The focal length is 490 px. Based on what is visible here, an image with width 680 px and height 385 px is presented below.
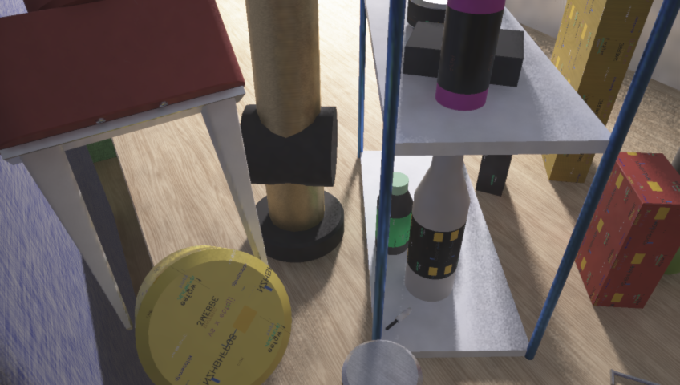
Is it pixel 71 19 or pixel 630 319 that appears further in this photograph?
pixel 630 319

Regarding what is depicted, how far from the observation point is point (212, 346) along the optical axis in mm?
250

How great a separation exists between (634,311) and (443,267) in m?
0.25

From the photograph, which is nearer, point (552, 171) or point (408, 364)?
point (408, 364)

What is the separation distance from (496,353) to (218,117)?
16.20 inches

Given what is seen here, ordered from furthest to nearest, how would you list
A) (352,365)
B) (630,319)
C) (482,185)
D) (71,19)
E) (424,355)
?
1. (482,185)
2. (630,319)
3. (424,355)
4. (352,365)
5. (71,19)

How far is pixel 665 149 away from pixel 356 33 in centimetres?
77.4

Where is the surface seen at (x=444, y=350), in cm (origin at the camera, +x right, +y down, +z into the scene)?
(11.5, 17.4, 53.8)

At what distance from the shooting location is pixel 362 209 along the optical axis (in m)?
0.74

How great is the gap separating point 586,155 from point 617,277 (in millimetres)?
254

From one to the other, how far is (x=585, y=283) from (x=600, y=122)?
1.000 feet

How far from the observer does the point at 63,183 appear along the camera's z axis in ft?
0.87

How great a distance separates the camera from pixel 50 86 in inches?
9.94

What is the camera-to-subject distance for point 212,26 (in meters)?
0.29

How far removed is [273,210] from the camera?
648mm

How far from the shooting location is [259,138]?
56.8 cm

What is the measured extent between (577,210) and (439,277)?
1.007 ft

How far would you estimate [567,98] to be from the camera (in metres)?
0.42

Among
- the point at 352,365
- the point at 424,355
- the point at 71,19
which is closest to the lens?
the point at 71,19

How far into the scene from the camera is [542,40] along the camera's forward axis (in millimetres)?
1256

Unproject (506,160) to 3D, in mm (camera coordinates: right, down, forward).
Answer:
(245, -48, 723)

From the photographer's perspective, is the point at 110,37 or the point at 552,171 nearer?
the point at 110,37

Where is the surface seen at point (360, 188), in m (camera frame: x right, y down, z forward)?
(0.033, -0.006, 0.783)
